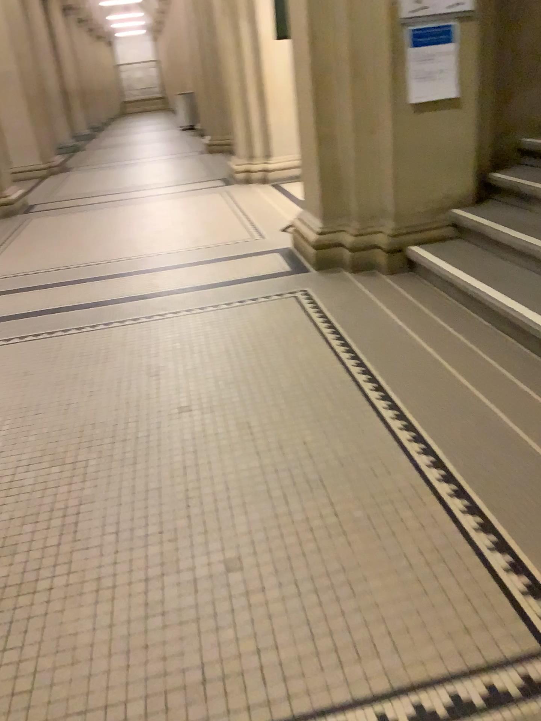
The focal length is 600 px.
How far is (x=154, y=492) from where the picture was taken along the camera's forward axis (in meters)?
1.98

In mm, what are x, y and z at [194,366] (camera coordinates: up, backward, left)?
(-65, -2865, 359)

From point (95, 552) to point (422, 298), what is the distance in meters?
2.29

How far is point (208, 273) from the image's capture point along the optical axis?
427cm

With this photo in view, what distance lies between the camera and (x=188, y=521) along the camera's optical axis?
6.01 feet

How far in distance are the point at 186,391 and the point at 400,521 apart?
1.21 meters

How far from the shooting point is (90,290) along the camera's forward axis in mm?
4207

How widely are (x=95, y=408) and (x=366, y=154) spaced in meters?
2.30

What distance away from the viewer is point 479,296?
2.94 meters

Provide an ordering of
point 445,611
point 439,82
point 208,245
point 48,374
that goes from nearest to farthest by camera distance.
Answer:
point 445,611 < point 48,374 < point 439,82 < point 208,245

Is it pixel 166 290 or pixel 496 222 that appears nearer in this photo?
pixel 496 222

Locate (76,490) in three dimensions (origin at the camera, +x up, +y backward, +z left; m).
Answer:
(-0.47, -2.04, 0.66)

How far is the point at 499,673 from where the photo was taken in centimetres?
127

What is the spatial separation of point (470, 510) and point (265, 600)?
2.17 ft

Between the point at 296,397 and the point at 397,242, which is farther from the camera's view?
the point at 397,242

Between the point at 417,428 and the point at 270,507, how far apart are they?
0.65 meters

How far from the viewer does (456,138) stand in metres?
3.50

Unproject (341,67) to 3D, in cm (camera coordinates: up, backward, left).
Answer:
(171, -358, -43)

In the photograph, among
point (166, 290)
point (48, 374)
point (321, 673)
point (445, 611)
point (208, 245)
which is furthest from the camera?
point (208, 245)

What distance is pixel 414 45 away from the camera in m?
3.27

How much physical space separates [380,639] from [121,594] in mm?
685

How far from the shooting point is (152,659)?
55.0 inches

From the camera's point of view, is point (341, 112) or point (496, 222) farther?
point (341, 112)
